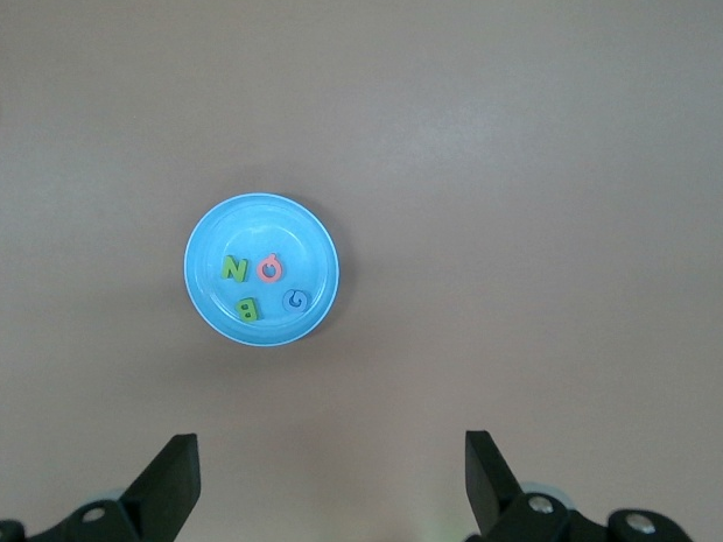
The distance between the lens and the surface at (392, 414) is 62.8 centimetres.
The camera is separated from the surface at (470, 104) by 55.9 centimetres.
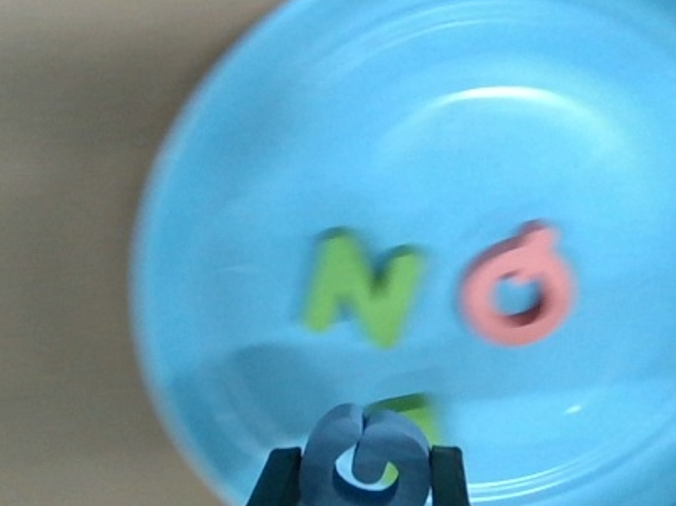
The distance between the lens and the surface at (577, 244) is 19.1 centimetres.
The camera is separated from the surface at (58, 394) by 21.5 centimetres.
